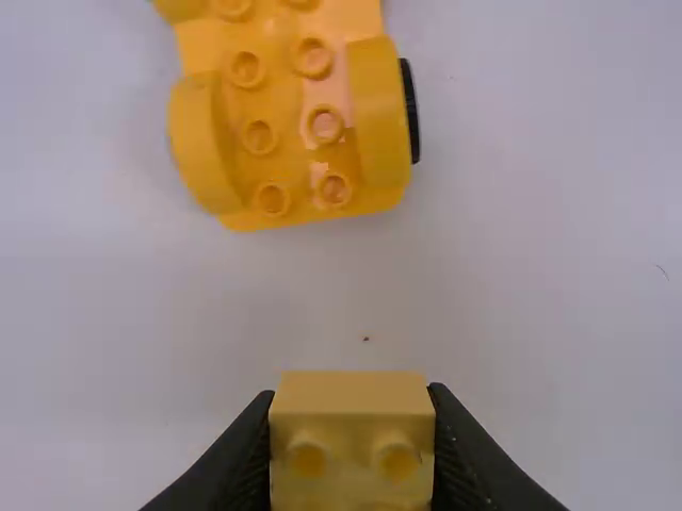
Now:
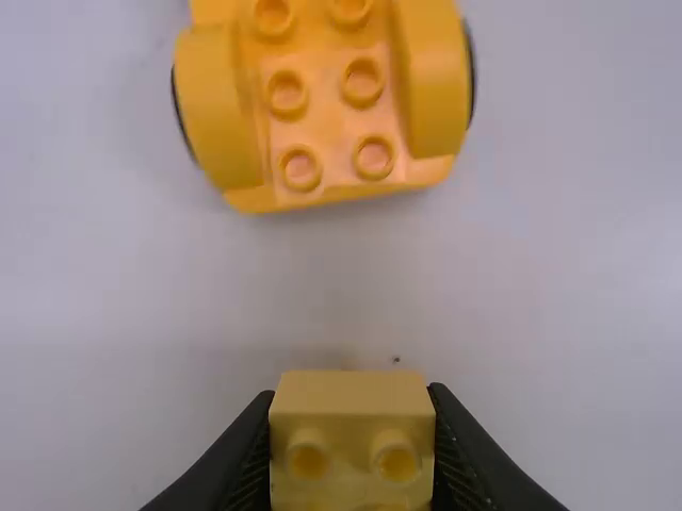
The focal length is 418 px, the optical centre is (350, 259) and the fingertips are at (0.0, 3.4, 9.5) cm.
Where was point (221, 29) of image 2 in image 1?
[203, 88]
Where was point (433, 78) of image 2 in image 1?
[376, 130]
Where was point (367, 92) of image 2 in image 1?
[327, 134]
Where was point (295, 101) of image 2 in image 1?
[268, 141]
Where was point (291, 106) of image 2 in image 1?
[265, 146]
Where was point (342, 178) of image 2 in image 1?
[311, 205]
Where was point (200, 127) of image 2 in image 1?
[188, 169]
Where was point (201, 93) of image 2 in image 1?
[188, 142]
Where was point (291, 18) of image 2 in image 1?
[262, 73]
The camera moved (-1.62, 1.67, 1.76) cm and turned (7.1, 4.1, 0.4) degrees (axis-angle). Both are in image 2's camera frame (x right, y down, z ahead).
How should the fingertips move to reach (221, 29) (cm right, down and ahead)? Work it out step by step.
In image 1: (203, 88)
Lens distortion: small
Without the rotation = (203, 88) rotated by (-7.1, -4.1, -0.4) degrees = (174, 143)
Parallax in y = 143 - 29 = 114 px
Pixels from centre = 143 - 259 = -116 px
Depth = (focal length * move down - pixels from centre * move ahead) / parallax = (418 * 1.67 - (-116) * 1.76) / 114 = (698.06 - (-204.16)) / 114 = 902.22 / 114 = 7.9 cm
Right of the camera = (x - centre x) * depth / focal length = (221 - 350) * 7.9 / 418 = -2.4 cm
Down from the camera = (y - centre y) * depth / focal length = (29 - 259) * 7.9 / 418 = -4.3 cm
Offset = (right, down, depth) - fingertips = (-2.4, -4.3, 7.9) - (0.0, 3.4, 9.5) = (-2.4, -7.7, -1.6) cm
Between the fingers? no
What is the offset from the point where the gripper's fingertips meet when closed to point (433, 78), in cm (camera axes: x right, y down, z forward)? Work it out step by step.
In image 1: (376, 130)
Lens distortion: small
Without the rotation = (376, 130) rotated by (-7.1, -4.1, -0.4) degrees = (345, 185)
Parallax in y = 185 - 78 = 107 px
Pixels from centre = 185 - 259 = -74 px
Depth = (focal length * move down - pixels from centre * move ahead) / parallax = (418 * 1.67 - (-74) * 1.76) / 107 = (698.06 - (-130.24)) / 107 = 828.3 / 107 = 7.7 cm
Right of the camera = (x - centre x) * depth / focal length = (433 - 350) * 7.7 / 418 = 1.5 cm
Down from the camera = (y - centre y) * depth / focal length = (78 - 259) * 7.7 / 418 = -3.3 cm
Offset = (right, down, depth) - fingertips = (1.5, -3.3, 7.7) - (0.0, 3.4, 9.5) = (1.5, -6.7, -1.8) cm
Between the fingers? no
